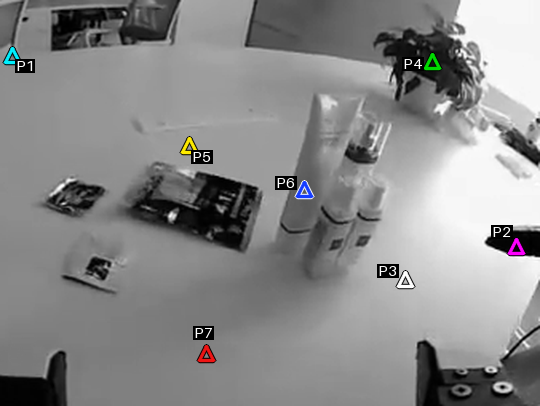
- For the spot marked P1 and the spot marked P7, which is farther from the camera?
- That would be the spot marked P1.
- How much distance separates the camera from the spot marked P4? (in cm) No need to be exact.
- I'd say 88 cm.
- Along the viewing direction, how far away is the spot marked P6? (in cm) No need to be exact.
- 33 cm or so.
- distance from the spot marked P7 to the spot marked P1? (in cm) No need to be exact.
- Looks like 189 cm.
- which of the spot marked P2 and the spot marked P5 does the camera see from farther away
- The farther one is the spot marked P5.
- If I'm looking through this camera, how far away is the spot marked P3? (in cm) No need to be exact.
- About 39 cm.
